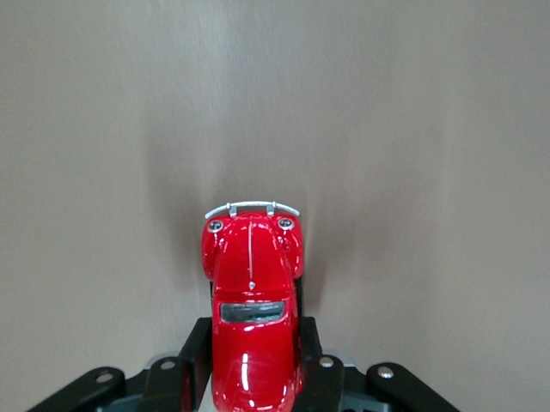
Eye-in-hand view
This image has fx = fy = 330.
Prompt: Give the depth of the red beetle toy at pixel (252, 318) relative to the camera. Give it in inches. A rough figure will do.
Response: Roughly 5 in from the viewpoint.

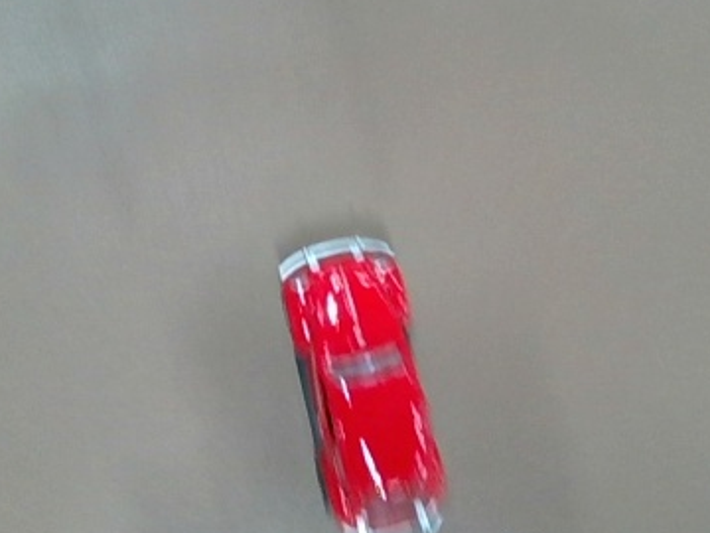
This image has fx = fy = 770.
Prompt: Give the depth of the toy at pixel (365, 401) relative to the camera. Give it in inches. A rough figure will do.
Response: Roughly 11 in from the viewpoint.

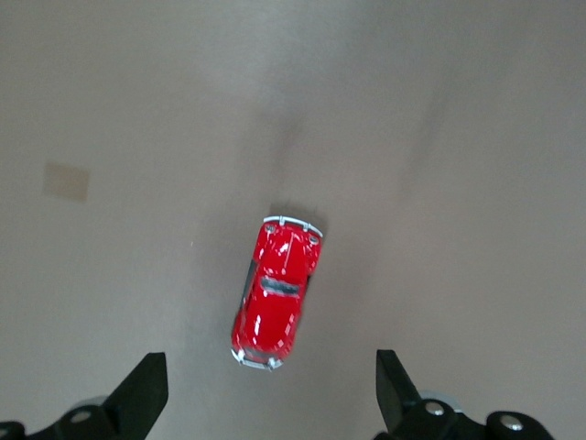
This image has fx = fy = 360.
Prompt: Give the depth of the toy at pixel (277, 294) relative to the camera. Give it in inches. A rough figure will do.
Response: Roughly 9 in from the viewpoint.

